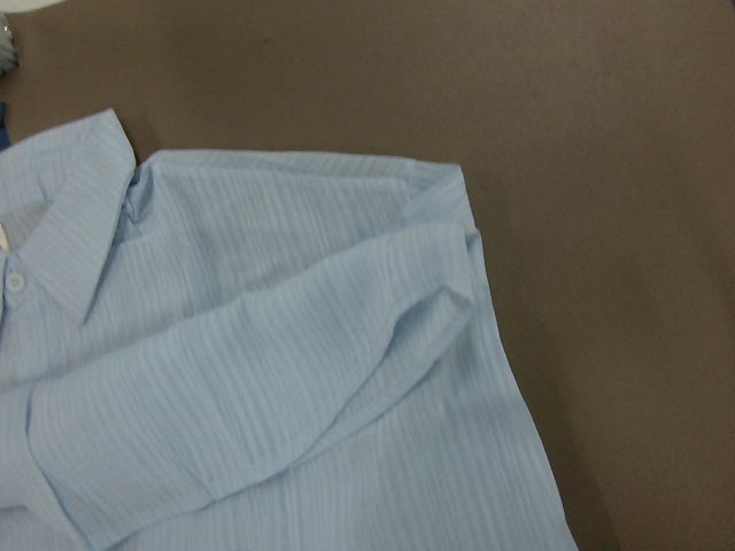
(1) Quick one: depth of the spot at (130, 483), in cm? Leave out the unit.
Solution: 29.0
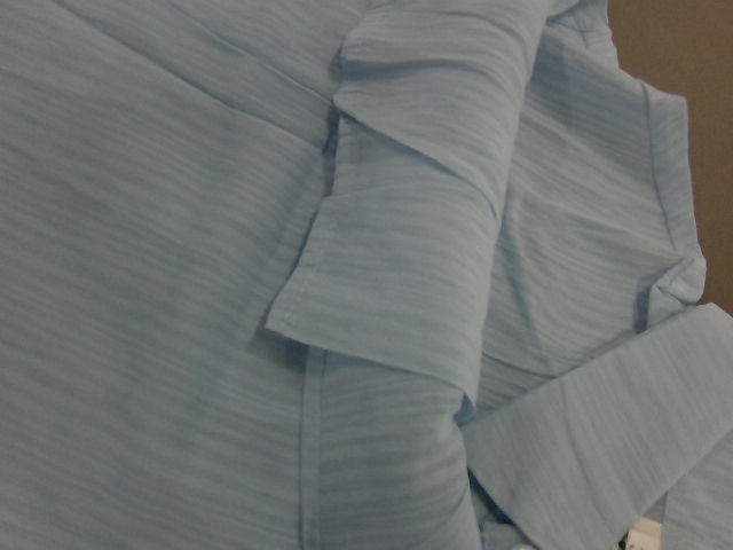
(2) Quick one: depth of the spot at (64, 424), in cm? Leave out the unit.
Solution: 15.4
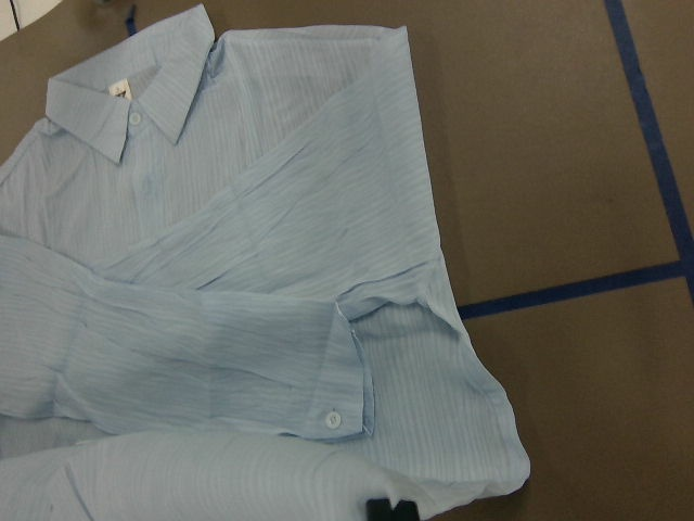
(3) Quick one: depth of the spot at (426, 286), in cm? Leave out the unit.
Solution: 35.6
